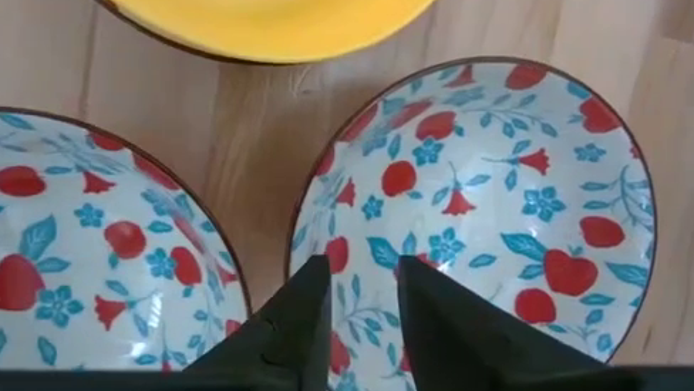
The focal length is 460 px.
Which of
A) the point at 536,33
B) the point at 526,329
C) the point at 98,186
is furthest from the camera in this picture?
the point at 536,33

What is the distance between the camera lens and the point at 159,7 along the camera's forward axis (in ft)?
0.31

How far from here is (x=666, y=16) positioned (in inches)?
8.07

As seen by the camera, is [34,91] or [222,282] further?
[34,91]

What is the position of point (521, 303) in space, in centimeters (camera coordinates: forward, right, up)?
(18.2, 6.7, -4.2)

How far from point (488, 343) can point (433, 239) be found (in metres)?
0.12

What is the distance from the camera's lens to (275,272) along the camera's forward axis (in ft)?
0.60

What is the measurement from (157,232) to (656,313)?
0.23 meters

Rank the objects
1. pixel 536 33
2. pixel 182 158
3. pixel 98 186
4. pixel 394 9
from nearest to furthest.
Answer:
pixel 394 9, pixel 98 186, pixel 182 158, pixel 536 33

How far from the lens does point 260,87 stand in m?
0.17

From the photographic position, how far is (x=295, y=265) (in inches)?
5.16

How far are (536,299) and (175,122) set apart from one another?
15.0 cm

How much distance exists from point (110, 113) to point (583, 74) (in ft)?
0.62

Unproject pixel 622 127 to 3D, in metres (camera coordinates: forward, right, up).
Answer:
(0.143, 0.083, 0.021)

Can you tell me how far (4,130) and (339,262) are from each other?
0.11 m

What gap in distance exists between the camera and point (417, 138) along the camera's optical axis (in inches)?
6.70

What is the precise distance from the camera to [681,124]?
0.709 ft

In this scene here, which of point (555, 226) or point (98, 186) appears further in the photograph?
point (555, 226)

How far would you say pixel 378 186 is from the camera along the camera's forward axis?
0.18 meters

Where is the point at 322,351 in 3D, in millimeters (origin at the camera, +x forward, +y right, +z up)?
(79, -4, -27)

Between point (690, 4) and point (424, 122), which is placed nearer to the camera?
point (424, 122)

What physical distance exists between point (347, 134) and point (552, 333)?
109mm

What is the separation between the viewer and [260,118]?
0.568ft
